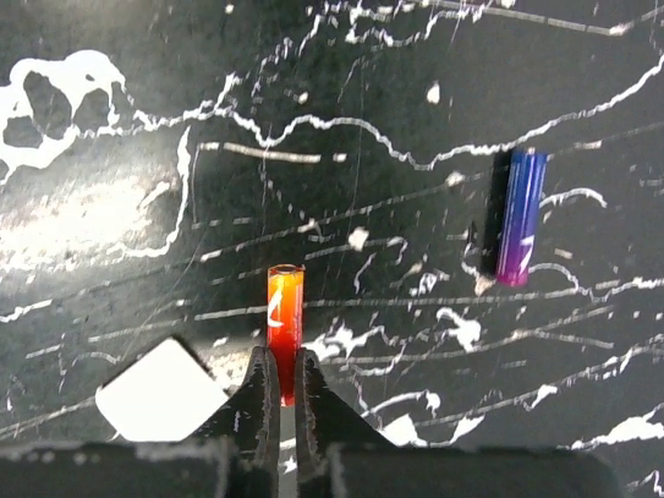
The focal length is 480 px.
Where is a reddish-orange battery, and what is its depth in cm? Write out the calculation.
Location: (286, 278)
Endpoints: (267, 334), (301, 335)
Apparent span = √((301 − 267)² + (335 − 334)²) = 34 px
True span ≈ 1.0 cm
Distance from the camera = focal length × true span / apparent span = 480 × 1.0 / 34 = 14.1 cm
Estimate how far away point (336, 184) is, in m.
0.15
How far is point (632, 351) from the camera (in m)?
0.19
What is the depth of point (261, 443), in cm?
7.7
